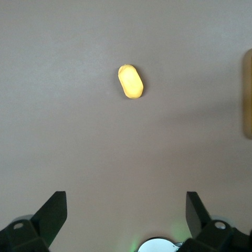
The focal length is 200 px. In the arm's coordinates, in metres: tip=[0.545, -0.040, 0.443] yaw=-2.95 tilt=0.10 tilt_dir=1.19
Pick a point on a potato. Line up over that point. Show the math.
Potato: at (130, 81)
Where the gripper would land: (144, 123)
Gap right in the image ≈ -0.031 m
Gap up in the image ≈ 0.120 m
Image right, in the arm's axes = (cos(yaw), sin(yaw)) = (cos(-2.95), sin(-2.95)) = (-0.982, -0.190)
Image up, in the arm's axes = (-sin(yaw), cos(yaw)) = (0.190, -0.982)
Move = gap right · image right + gap up · image up = -0.031 · (-0.982, -0.190) + 0.120 · (0.190, -0.982) = (0.053, -0.112) m
Goal = tip + move = (0.545, -0.040) + (0.053, -0.112) = (0.598, -0.152) m
Length of the move = √(0.053² + (-0.112)²) = 0.124 m
Lined up before moving (within 0.02 m)? 0.124 ≥ 0.02, so no
